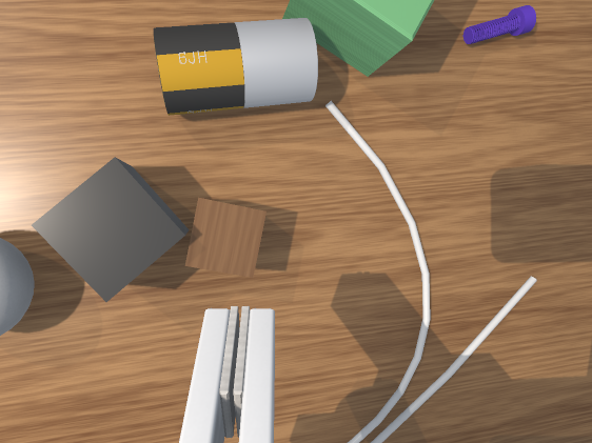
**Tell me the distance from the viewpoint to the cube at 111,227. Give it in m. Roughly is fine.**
0.15 metres

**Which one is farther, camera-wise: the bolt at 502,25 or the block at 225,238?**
the bolt

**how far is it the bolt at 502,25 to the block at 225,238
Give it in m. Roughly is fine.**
0.17 metres

